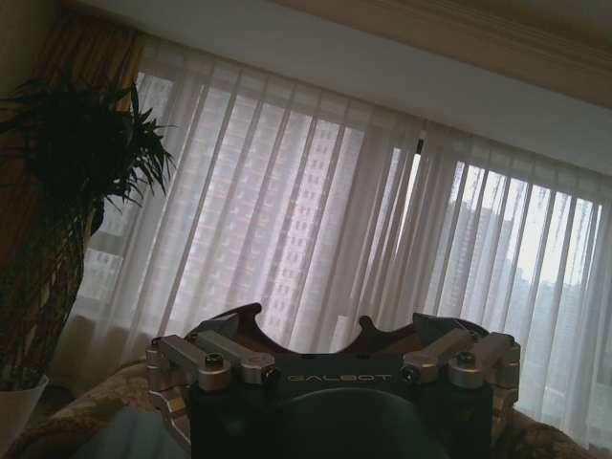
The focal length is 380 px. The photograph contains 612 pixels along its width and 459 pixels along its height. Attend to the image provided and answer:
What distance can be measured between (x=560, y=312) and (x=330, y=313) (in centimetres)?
164.3

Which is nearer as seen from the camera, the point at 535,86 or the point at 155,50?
the point at 535,86

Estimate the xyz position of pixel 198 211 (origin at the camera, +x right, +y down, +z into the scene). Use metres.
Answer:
(-0.711, -0.143, 2.438)

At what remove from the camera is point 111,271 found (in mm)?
2379

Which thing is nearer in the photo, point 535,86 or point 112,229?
point 535,86

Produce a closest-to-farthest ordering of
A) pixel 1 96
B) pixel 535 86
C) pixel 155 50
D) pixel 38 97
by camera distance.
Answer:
pixel 38 97 < pixel 535 86 < pixel 1 96 < pixel 155 50

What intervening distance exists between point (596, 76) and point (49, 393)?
11.144 feet

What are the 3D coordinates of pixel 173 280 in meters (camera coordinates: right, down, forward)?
(-0.854, 0.297, 2.384)

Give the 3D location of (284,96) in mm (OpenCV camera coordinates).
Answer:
(-162, -939, 2563)

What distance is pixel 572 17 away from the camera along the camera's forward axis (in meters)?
1.657

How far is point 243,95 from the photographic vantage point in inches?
99.95

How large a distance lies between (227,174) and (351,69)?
1013mm

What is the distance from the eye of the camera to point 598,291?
2680 millimetres

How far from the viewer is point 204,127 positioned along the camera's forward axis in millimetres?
2499

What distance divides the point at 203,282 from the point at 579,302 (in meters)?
2.611

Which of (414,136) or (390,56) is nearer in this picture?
(390,56)

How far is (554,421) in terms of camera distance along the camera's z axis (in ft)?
8.229

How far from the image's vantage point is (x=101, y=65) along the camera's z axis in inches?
90.88

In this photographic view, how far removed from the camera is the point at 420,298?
2.552 m

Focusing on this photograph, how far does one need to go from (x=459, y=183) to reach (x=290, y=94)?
133.9 centimetres

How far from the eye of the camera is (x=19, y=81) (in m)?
2.168

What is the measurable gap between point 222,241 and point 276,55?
1.173 m

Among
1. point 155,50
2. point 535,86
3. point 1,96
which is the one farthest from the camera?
point 155,50
